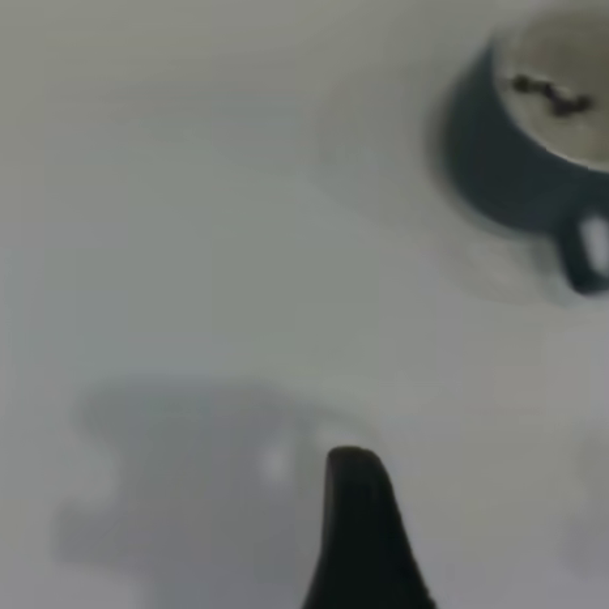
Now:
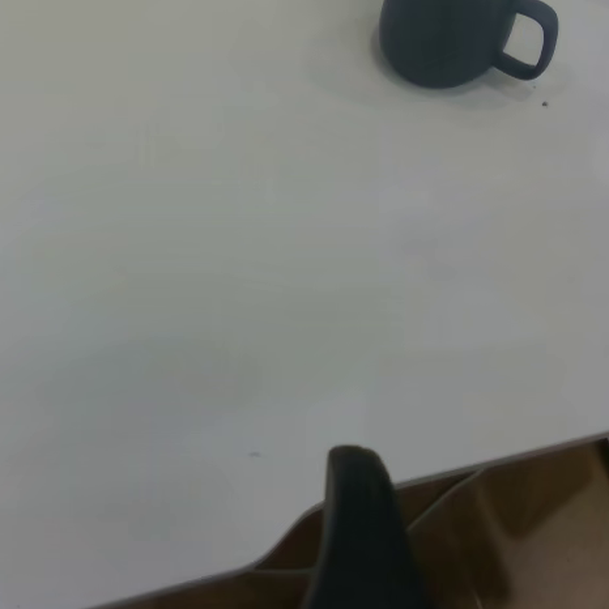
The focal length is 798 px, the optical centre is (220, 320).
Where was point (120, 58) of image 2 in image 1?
[405, 28]
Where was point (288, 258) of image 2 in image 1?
[559, 421]
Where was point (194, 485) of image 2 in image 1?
out of view
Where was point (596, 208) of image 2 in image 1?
out of view
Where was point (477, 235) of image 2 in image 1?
out of view
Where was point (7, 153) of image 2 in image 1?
[216, 152]
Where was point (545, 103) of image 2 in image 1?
out of view
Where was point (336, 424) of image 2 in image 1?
out of view
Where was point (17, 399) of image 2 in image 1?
[164, 522]
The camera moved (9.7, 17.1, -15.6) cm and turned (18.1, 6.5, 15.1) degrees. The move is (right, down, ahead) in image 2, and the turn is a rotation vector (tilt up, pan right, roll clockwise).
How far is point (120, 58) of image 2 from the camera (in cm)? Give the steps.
Match in image 1: (405, 28)
Lens distortion: small
Without the rotation = (405, 28) rotated by (-18.1, -6.5, -15.1) degrees = (259, 269)
Shift in y = 269 - 58 = 211 px
Pixels from centre = 269 - 320 = -51 px
Depth = (focal length * move down - pixels from centre * move ahead) / shift = (798 * 17.1 - (-51) * (-15.6)) / 211 = (13645.8 - 795.6) / 211 = 12850.2 / 211 = 60.9 cm
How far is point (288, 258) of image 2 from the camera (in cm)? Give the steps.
Match in image 1: (559, 421)
Lens distortion: small
Without the rotation = (559, 421) rotated by (-18.1, -6.5, -15.1) degrees = (526, 596)
Shift in y = 596 - 258 = 338 px
Pixels from centre = 596 - 320 = 276 px
Depth = (focal length * move down - pixels from centre * move ahead) / shift = (798 * 17.1 - 276 * (-15.6)) / 338 = (13645.8 - (-4305.6)) / 338 = 17951.4 / 338 = 53.1 cm
